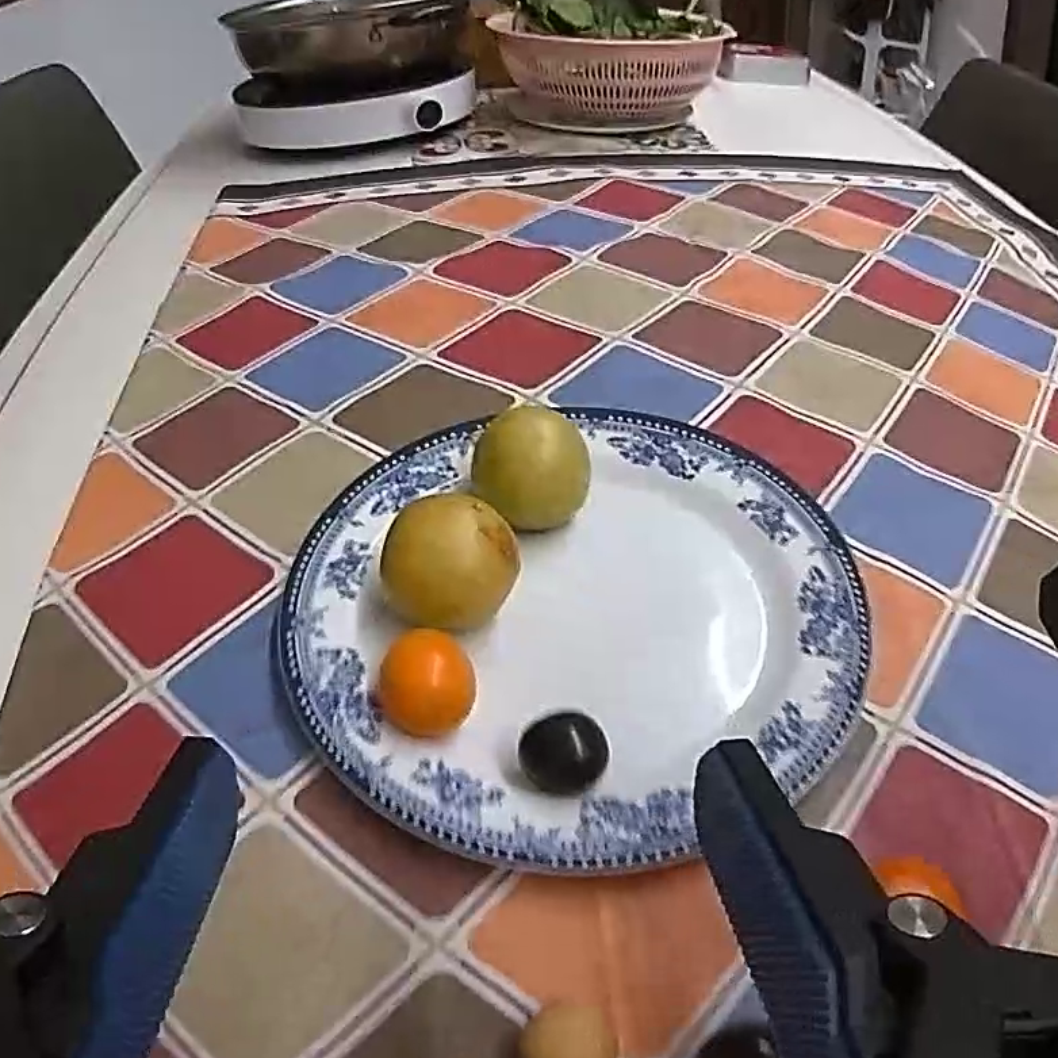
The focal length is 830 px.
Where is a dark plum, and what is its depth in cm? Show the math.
Position in the image: (564, 751)
Endpoints: (531, 784), (594, 721)
Size in the image = √((594 - 531)² + (784 - 721)²) = 89 px
True size ≈ 2.7 cm
Depth = focal length × true size / size in the image = 830 × 2.7 / 89 = 25.2 cm
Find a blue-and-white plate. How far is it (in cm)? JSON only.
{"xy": [693, 595], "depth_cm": 30.6}
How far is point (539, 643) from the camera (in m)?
0.296
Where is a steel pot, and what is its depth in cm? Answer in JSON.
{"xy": [357, 68], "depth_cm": 67.5}
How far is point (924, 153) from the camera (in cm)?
72.4
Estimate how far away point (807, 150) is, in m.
0.704
